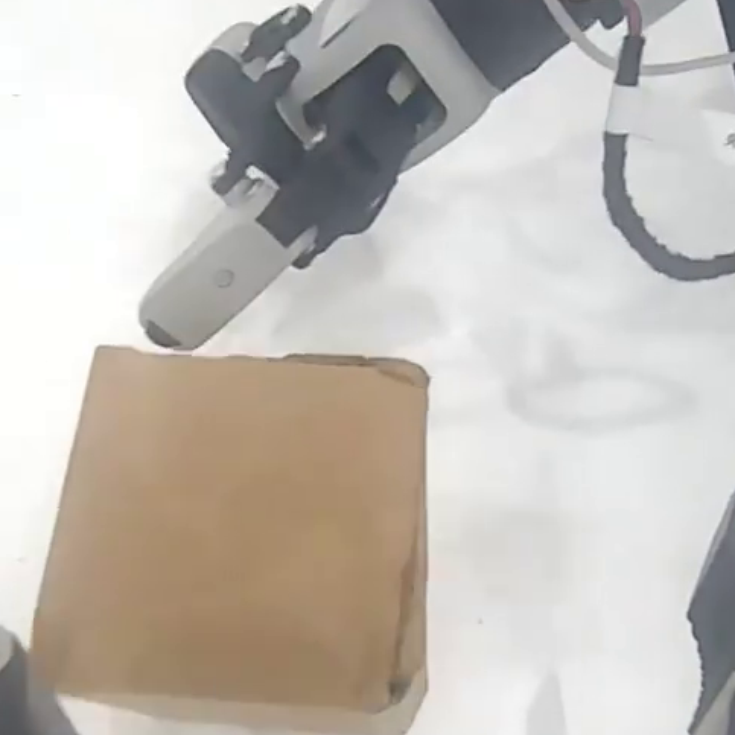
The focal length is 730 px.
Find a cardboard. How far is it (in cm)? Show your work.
Location: (238, 540)
Endpoints: (53, 533), (424, 550)
Apparent size = sqrt((424 - 53)**2 + (550 - 533)**2) = 371 px
Physical size ~ 8.2 cm
Distance from the camera = focal length * physical size / apparent size = 730 * 8.2 / 371 = 16.1 cm
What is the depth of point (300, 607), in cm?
15.1
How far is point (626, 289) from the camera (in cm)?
28.4
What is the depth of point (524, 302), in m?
0.28
